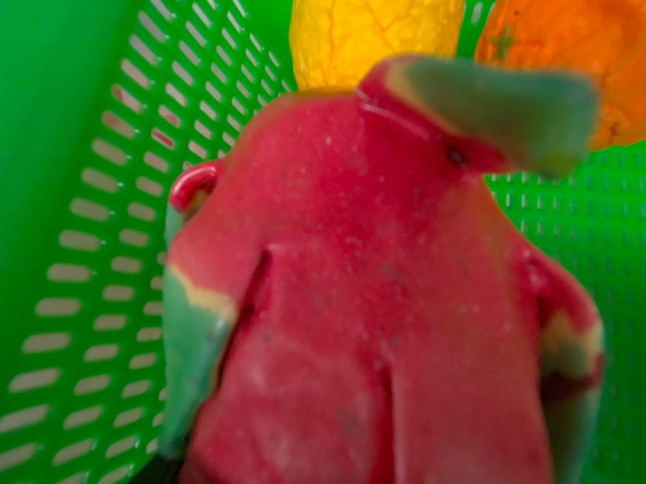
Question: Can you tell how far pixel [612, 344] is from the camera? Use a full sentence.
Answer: Looking through the camera, pixel [612, 344] is about 105 millimeters away.

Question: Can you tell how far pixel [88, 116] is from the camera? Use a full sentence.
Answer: Looking through the camera, pixel [88, 116] is about 68 millimeters away.

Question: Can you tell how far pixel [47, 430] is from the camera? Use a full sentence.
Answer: Looking through the camera, pixel [47, 430] is about 67 millimeters away.

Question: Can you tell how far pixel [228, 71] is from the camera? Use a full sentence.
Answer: Looking through the camera, pixel [228, 71] is about 104 millimeters away.

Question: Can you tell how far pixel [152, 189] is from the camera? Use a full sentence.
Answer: Looking through the camera, pixel [152, 189] is about 83 millimeters away.

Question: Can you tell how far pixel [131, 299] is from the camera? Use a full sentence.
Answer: Looking through the camera, pixel [131, 299] is about 81 millimeters away.

